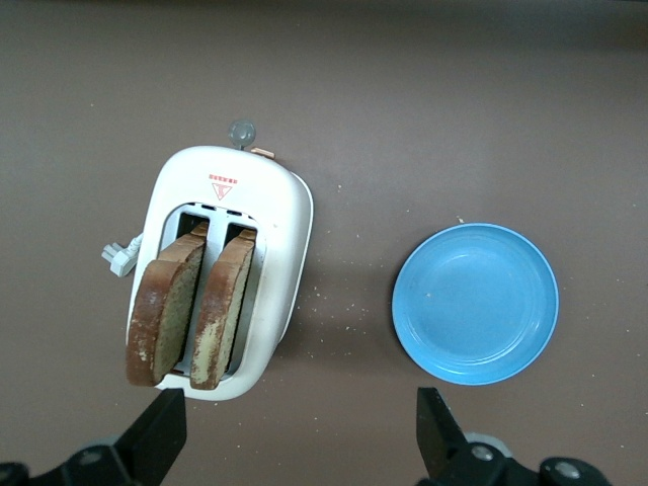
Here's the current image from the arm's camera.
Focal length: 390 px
1. Which side edge of the image, right or left, would the blue plate at (476, 301) reach if pushed sideways along the longest route out?
left
2. If you push the blue plate at (476, 301) toward the centre of the photo, on which side of it are you, right or left?
right
